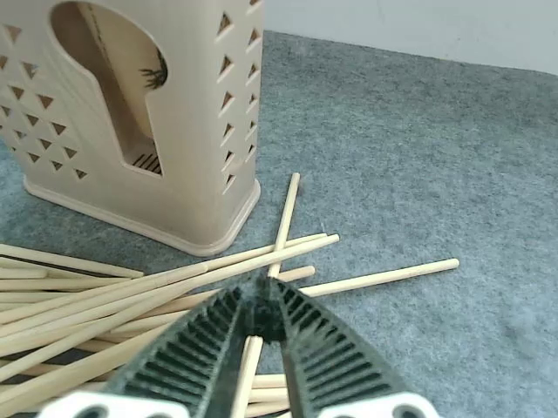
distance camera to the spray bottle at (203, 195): No spray bottle visible
